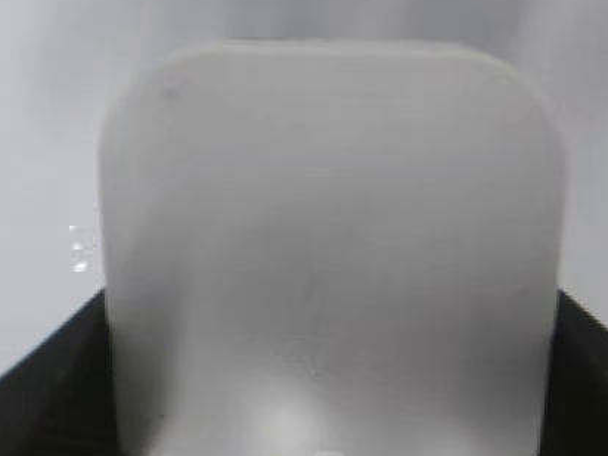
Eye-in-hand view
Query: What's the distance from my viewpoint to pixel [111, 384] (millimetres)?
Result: Looks like 102 mm.
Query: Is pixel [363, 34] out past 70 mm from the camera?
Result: Yes
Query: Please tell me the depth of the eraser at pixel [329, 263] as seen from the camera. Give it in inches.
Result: Its depth is about 4.2 in.
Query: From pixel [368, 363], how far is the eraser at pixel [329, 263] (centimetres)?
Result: roughly 1.7 cm
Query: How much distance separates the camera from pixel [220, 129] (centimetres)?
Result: Depth: 10.3 cm.
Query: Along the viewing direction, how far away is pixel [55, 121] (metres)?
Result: Close to 0.170 m.
